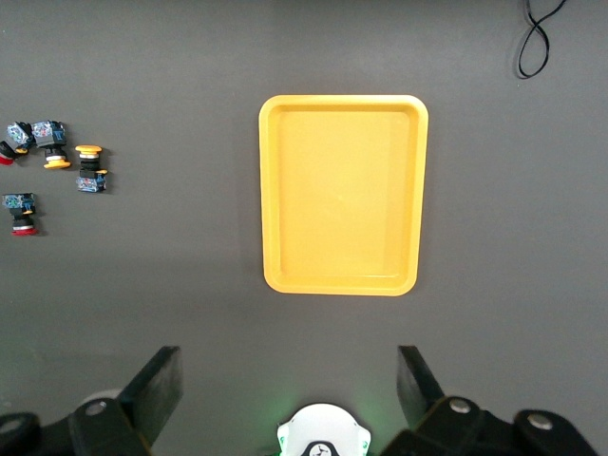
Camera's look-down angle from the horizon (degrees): 75°
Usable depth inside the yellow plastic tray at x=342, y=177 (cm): 2.7 centimetres
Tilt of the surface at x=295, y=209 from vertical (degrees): 89°
